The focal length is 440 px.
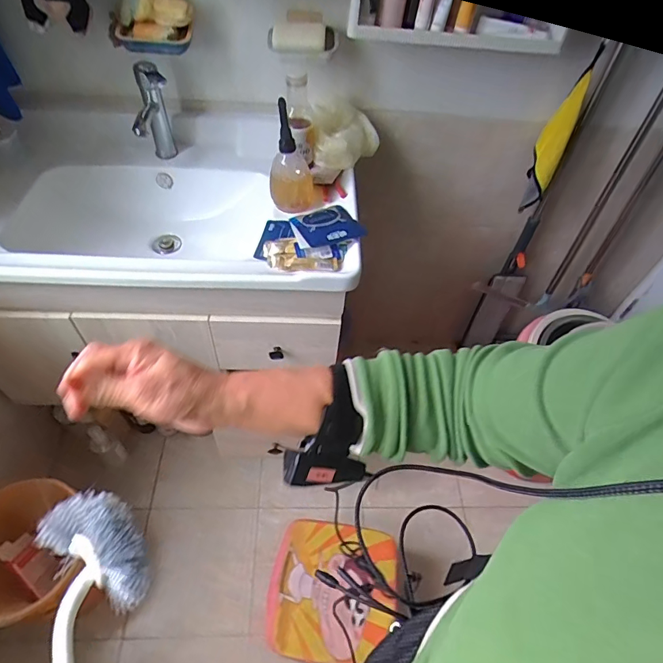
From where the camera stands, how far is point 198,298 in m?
0.821

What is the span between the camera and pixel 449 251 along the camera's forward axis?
56.61 inches

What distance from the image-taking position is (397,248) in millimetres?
1408

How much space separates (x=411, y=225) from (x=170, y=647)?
128.7 cm

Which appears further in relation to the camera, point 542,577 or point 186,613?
point 186,613

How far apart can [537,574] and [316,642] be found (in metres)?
0.877

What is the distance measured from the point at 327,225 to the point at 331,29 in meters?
0.384

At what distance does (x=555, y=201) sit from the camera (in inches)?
42.60

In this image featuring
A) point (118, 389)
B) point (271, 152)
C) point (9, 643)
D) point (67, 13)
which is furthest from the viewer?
point (9, 643)

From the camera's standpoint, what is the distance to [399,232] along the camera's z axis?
133.5 centimetres

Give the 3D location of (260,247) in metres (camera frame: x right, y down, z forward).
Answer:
(-0.132, -0.157, 0.828)

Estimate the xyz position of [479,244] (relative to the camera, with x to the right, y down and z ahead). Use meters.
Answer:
(0.462, -0.270, 1.386)

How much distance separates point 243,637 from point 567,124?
1395mm

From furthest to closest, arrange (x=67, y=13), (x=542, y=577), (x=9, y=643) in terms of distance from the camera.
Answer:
(x=9, y=643) > (x=67, y=13) > (x=542, y=577)

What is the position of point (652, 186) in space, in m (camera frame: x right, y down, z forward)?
(0.802, -0.363, 1.109)

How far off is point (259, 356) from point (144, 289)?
0.283 m

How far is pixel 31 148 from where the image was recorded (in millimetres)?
968

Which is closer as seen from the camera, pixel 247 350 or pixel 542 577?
pixel 542 577

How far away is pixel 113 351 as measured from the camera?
1.132ft

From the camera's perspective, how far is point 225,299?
819 mm

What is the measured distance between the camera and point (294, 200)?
0.878m

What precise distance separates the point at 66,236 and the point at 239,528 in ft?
2.900

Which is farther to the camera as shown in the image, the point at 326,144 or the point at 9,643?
the point at 9,643
